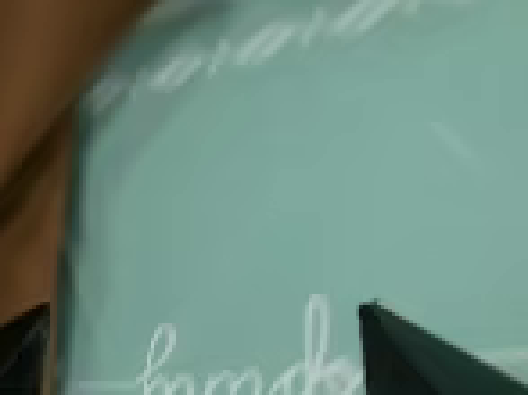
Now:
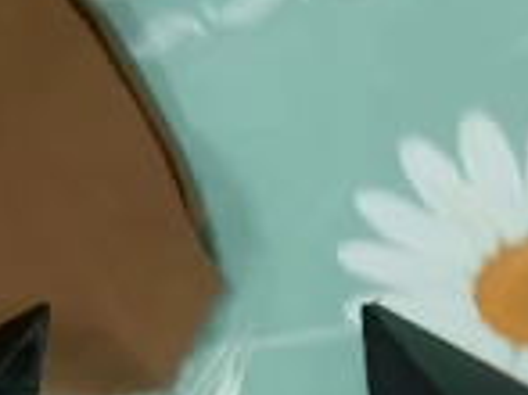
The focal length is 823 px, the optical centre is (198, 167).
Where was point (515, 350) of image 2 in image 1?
out of view
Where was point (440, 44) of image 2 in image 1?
out of view
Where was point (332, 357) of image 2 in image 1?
out of view
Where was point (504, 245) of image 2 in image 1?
out of view
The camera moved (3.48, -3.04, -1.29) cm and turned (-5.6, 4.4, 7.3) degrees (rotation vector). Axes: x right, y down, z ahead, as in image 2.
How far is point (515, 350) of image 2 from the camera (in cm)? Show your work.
In image 1: out of view, so can't triangulate
Depth by eye ~ 25.9 cm
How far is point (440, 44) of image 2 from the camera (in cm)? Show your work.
In image 1: out of view, so can't triangulate
Depth by eye ~ 23.8 cm
